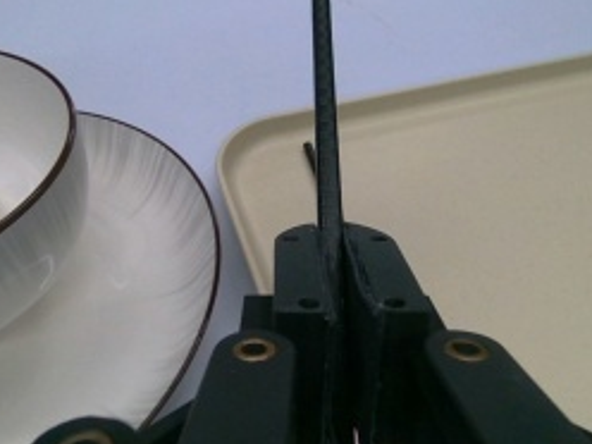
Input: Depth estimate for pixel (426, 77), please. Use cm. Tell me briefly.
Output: Measured from the camera, pixel (426, 77) is 30.6 cm away.
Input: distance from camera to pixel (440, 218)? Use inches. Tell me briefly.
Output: The camera is separated from pixel (440, 218) by 9.0 in.
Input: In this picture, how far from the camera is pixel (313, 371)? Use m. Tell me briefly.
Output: Pixel (313, 371) has a depth from the camera of 0.077 m.
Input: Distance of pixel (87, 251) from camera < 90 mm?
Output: No.
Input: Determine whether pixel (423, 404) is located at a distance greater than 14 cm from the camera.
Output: No.
